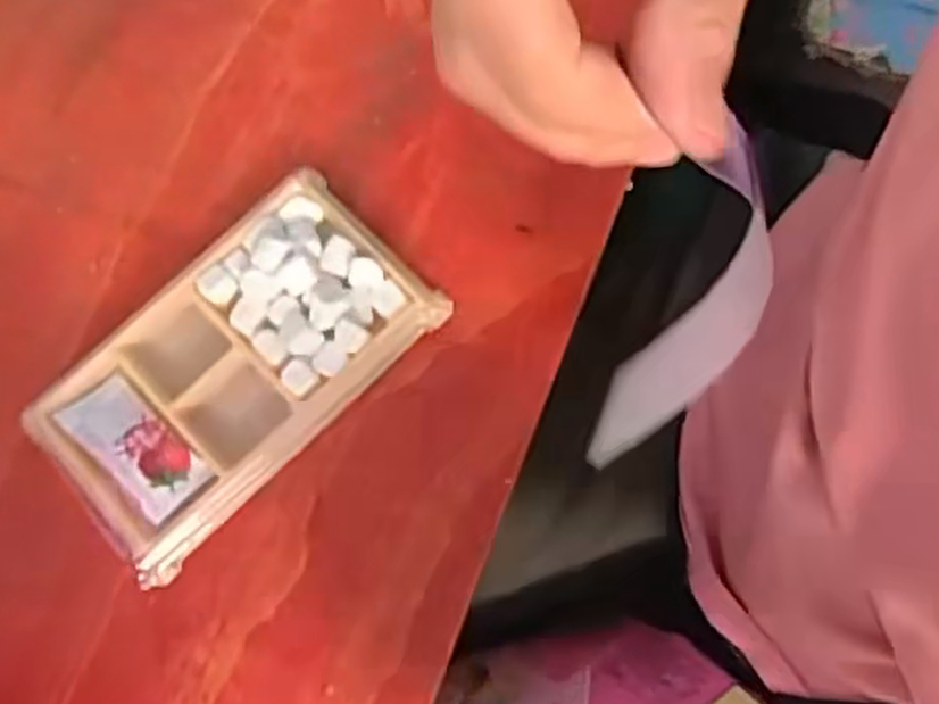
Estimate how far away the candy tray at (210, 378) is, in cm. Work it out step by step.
Edges: (86, 503), (372, 233)
Actual span: about 13.9 cm
Span in pixels = sqrt((372 - 86)^2 + (503 - 233)^2) = 393 px
Focal length: about 910 px
Depth = focal length * actual span / span in pixels = 910 * 13.9 / 393 = 32.2 cm
